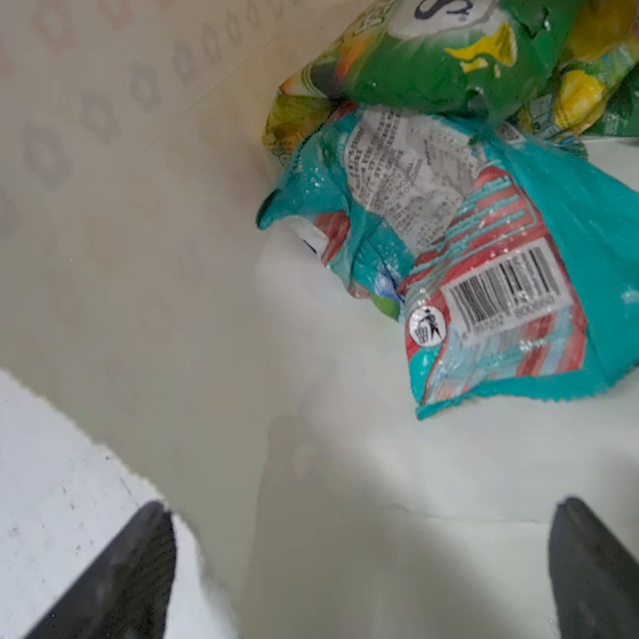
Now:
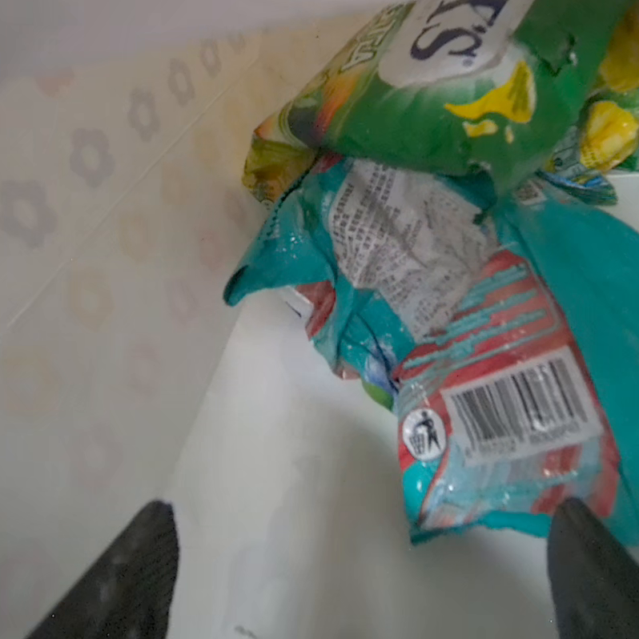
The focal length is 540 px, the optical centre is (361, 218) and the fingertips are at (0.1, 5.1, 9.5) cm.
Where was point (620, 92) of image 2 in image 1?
[587, 62]
